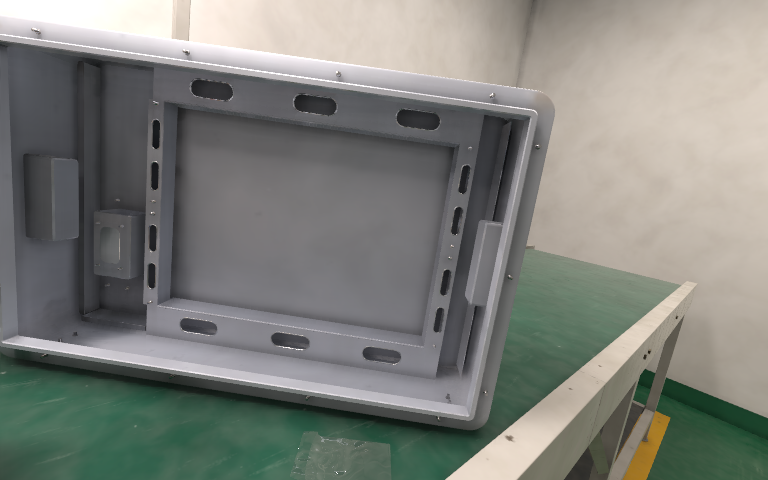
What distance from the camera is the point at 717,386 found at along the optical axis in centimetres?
204.1

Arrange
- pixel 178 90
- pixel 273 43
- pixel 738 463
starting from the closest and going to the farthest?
pixel 178 90
pixel 273 43
pixel 738 463

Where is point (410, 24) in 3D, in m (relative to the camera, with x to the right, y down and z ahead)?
(0.158, -1.284, 2.015)

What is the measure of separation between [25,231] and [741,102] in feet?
10.056

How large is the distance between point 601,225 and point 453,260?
247.6 centimetres

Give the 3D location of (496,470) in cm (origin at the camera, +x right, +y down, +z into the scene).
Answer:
(11.6, 23.8, 34.9)

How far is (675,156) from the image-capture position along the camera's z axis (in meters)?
2.171

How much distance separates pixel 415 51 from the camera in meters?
2.086

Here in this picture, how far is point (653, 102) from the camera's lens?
225.0cm

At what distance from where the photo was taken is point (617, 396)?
27.32 inches

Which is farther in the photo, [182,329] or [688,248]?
[688,248]

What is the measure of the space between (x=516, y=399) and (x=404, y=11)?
84.21 inches

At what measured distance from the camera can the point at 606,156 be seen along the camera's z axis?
8.030ft

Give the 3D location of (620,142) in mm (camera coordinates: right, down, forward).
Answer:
(1669, -688, 2385)

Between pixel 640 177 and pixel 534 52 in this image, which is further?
pixel 534 52

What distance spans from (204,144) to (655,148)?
2737 mm

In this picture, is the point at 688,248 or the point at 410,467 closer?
the point at 410,467

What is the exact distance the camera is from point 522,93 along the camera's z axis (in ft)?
1.190

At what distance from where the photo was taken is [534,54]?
2.814 m

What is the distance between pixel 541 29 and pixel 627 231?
1764 mm

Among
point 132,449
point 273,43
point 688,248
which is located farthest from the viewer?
point 688,248

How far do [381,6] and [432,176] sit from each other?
178.1cm

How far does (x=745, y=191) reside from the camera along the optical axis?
6.396ft
